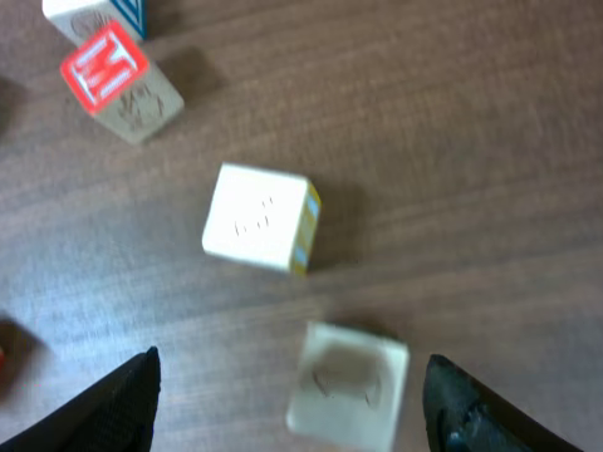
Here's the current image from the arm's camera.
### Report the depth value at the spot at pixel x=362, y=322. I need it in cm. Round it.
15 cm, roughly.

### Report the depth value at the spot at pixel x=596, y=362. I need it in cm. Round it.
13 cm, roughly.

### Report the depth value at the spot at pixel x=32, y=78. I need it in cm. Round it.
20 cm, roughly.

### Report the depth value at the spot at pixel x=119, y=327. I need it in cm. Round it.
17 cm, roughly.

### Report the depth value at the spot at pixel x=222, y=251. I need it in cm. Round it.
14 cm, roughly.

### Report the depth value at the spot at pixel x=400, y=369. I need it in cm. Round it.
12 cm, roughly.

